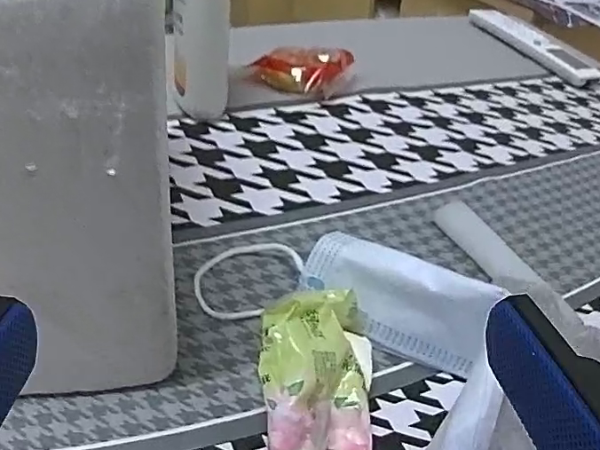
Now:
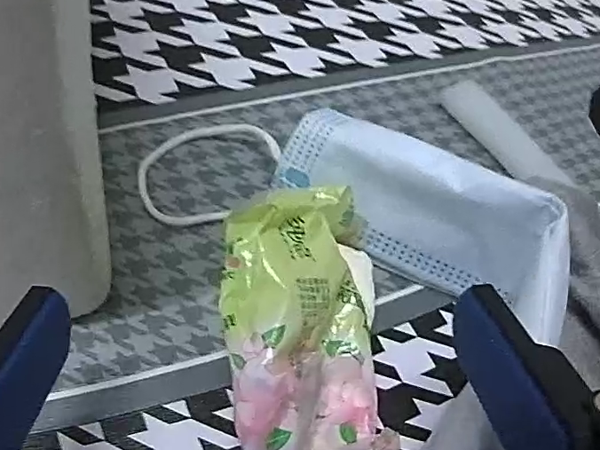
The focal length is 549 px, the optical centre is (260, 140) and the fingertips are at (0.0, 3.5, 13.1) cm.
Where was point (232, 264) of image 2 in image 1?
[267, 341]
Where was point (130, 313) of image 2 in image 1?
[190, 382]
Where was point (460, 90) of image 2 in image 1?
[451, 208]
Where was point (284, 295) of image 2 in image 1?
[303, 360]
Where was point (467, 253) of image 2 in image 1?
[442, 336]
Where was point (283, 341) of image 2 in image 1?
[302, 391]
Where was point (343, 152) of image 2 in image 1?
[349, 264]
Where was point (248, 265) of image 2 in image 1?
[279, 342]
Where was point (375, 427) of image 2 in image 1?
out of view
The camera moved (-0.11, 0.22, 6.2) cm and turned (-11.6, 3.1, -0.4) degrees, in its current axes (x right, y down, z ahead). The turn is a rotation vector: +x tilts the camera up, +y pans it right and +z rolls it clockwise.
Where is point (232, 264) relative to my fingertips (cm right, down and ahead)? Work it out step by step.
Match in image 1: (267, 341)
Lens distortion: too large to triangulate
Estimated depth ≈ 13.1 cm
Right of the camera = (x − centre x) × depth / focal length = (232 − 260) × 13.1 / 549 = -0.7 cm
Down from the camera = (y − centre y) × depth / focal length = (264 − 140) × 13.1 / 549 = 3.0 cm
From the fingertips = (right, down, depth) − fingertips = (-0.7, 3.0, 13.1) − (0.0, 3.5, 13.1) = (-0.7, -0.5, 0.0) cm
Between the fingers? yes
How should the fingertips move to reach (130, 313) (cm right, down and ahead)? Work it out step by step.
Match in image 1: (190, 382)
Lens distortion: too large to triangulate
Estimated depth ≈ 15.5 cm
Right of the camera ≈ -3.9 cm
Down from the camera ≈ 5.2 cm
From the fingertips = (right, down, depth) − fingertips = (-3.9, 5.2, 15.5) − (0.0, 3.5, 13.1) = (-3.9, 1.7, 2.4) cm
Between the fingers? no
